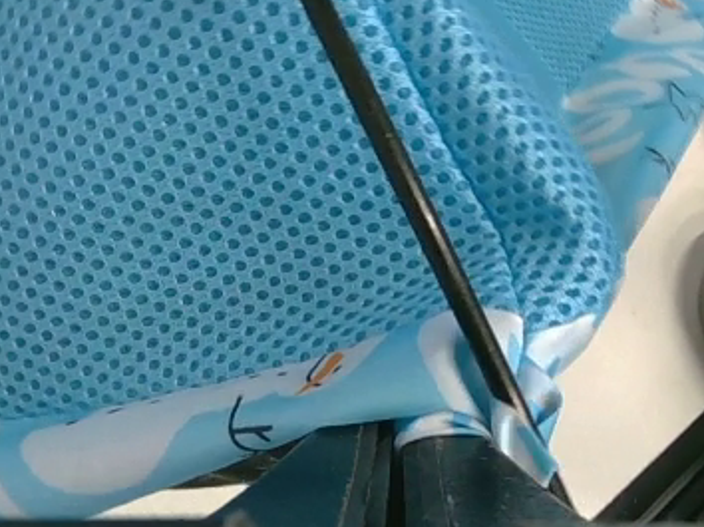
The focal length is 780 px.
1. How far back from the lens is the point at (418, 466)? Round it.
9 cm
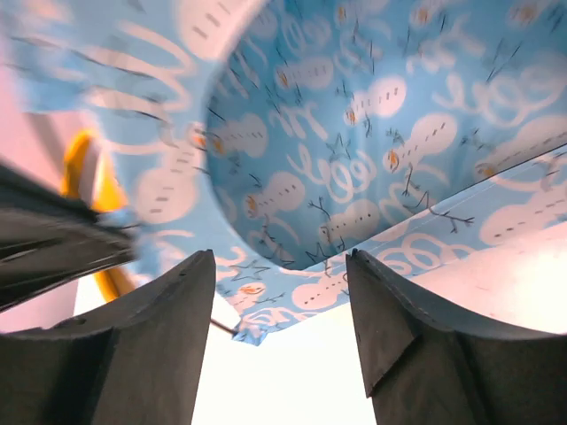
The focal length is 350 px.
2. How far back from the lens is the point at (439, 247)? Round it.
24 cm
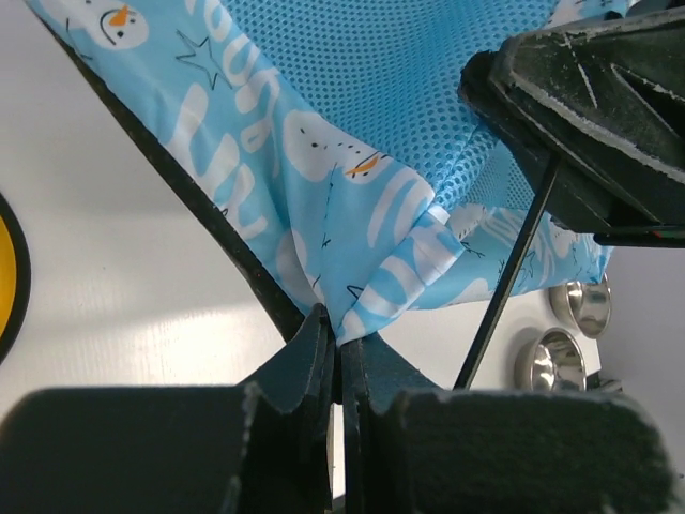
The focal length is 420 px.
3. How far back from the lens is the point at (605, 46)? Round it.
11 cm
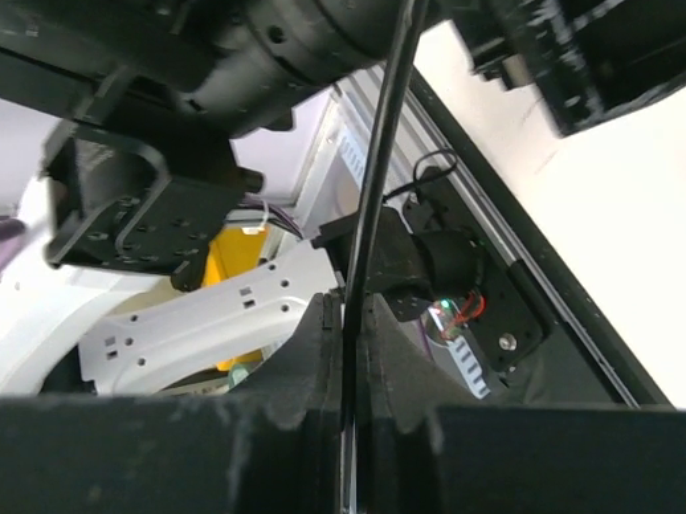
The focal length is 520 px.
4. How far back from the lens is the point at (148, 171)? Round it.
19 cm
